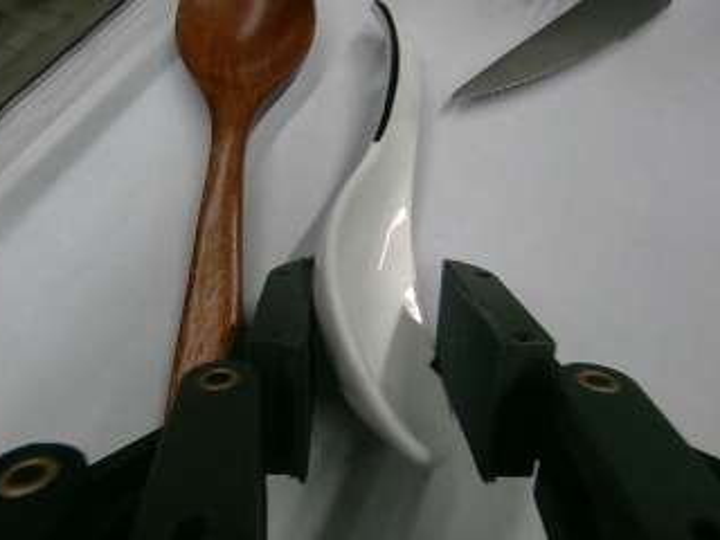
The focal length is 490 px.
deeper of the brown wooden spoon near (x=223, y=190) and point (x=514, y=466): brown wooden spoon near (x=223, y=190)
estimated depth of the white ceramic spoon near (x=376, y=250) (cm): 10.2
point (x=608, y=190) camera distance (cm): 13.6
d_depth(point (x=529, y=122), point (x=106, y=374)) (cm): 4.1
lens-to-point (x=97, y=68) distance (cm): 14.6
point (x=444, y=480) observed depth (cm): 9.7
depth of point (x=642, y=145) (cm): 14.4
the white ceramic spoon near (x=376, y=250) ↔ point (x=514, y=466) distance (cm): 4.9
